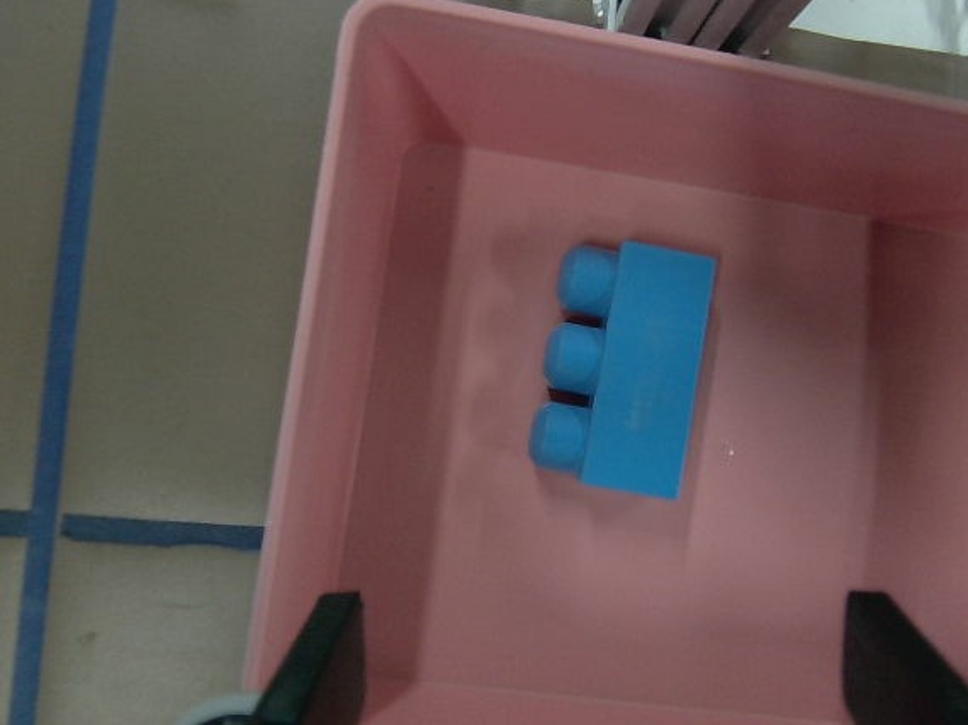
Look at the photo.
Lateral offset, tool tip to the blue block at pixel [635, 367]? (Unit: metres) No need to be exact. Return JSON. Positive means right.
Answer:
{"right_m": 0.02}
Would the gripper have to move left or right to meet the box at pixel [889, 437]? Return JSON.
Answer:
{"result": "right"}
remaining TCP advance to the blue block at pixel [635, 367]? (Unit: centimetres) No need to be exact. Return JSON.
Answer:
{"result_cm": 17}
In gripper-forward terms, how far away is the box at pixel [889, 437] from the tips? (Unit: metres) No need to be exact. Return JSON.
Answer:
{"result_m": 0.22}
